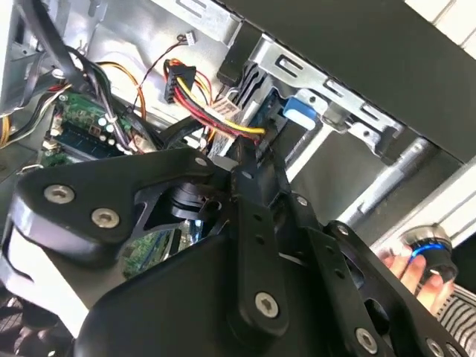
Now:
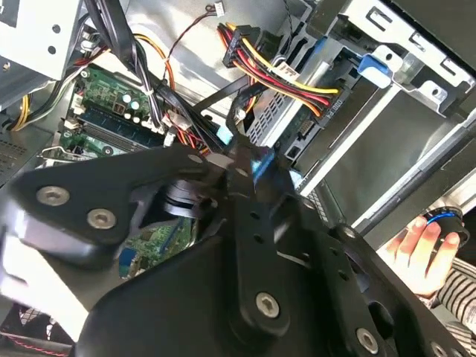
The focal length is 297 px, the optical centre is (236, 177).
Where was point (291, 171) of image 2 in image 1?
hidden
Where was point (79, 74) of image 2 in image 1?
[57, 98]
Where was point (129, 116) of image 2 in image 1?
[105, 138]
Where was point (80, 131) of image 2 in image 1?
[59, 151]
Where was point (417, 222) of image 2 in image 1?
[403, 253]
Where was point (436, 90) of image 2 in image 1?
[367, 132]
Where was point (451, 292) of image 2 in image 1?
[453, 322]
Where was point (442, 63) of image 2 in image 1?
[363, 108]
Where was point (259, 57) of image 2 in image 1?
[192, 96]
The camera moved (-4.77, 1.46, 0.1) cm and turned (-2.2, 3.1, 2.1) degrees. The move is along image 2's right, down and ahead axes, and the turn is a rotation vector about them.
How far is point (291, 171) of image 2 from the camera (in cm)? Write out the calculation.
Match in image 1: hidden, so can't triangulate
Depth by eye ≈ 18.3 cm
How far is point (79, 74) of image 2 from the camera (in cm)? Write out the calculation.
Match in image 1: (57, 98)
Lens distortion: small
Without the rotation = (57, 98) rotated by (2.2, -3.1, -2.1) degrees = (29, 90)
Disparity in x = 29 - 79 = -50 px
Pixels from centre = 29 - 236 = -207 px
Depth = (focal length * move right - pixels from centre * move ahead) / disparity = (297 * (-4.77) - (-207) * 0.1) / (-50) = (-1416.69 - (-20.7)) / (-50) = -1395.99 / (-50) = 27.9 cm
